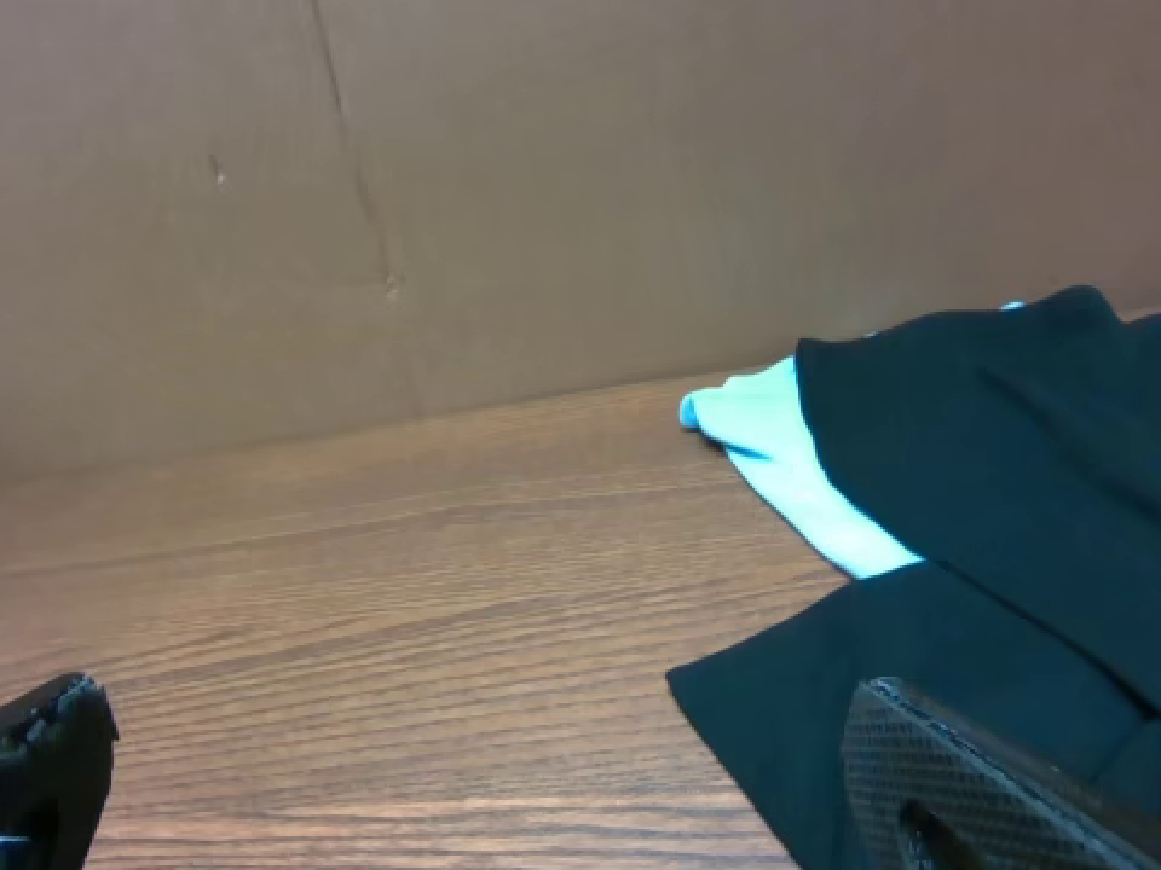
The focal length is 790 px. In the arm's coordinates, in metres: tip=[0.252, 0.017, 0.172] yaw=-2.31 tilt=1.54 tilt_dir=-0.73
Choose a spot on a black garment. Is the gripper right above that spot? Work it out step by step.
Black garment: pixel (1034, 433)
Going straight down, the gripper lands: below the picture
Error right in the picture ~ 0.252 m
Error up in the picture ~ 0.281 m
Picture right, in the arm's axes = (cos(yaw), sin(yaw)) = (cos(-2.31), sin(-2.31)) = (-0.674, -0.739)
Picture up, in the arm's axes = (-sin(yaw), cos(yaw)) = (0.739, -0.674)
Move = error right * picture right + error up * picture up = 0.252 * (-0.674, -0.739) + 0.281 * (0.739, -0.674) = (0.038, -0.376) m
Goal = tip + move = (0.252, 0.017) + (0.038, -0.376) = (0.290, -0.359) m
Distance to move = sqrt(0.038**2 + (-0.376)**2) = 0.378 m
Lined up (within 0.02 m)? 0.378 >= 0.02, so no
